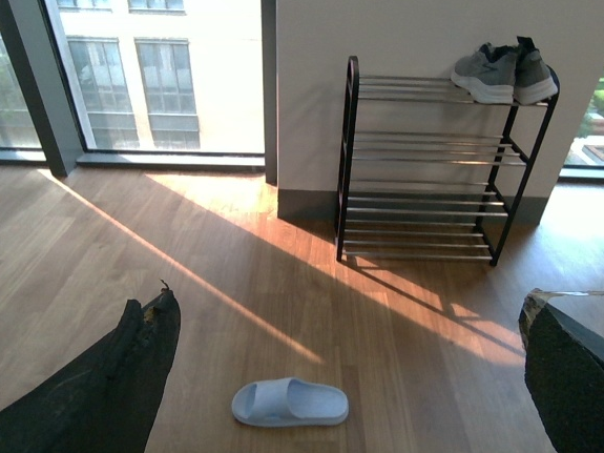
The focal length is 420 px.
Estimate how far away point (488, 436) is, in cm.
78.1
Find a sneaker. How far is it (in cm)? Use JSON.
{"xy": [484, 71], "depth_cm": 91.5}
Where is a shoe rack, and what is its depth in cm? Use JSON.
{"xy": [461, 231], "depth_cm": 131.5}
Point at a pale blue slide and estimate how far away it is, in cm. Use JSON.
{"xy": [289, 400], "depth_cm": 80.0}
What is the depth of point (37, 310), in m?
1.02
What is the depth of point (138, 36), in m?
1.48
